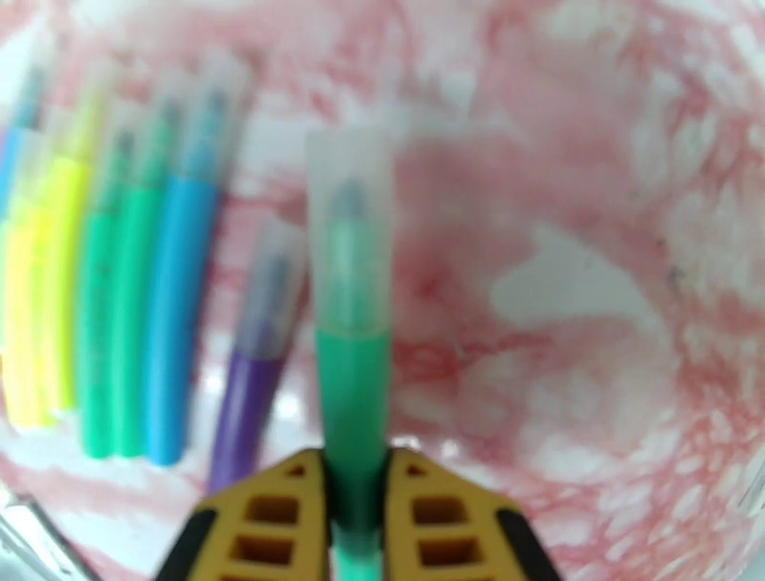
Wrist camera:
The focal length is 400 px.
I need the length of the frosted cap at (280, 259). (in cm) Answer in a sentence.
At its longest, the frosted cap at (280, 259) measures roughly 3.8 cm.
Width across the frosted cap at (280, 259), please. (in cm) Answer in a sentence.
The width of the frosted cap at (280, 259) is 1.5 cm.
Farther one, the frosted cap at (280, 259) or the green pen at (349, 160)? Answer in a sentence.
Of the frosted cap at (280, 259) and the green pen at (349, 160), the camera is farther from the frosted cap.
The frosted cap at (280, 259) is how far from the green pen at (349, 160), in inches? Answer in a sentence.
In the real scene, the green pen at (349, 160) and the frosted cap at (280, 259) are separated by 2.0 in, point to point.
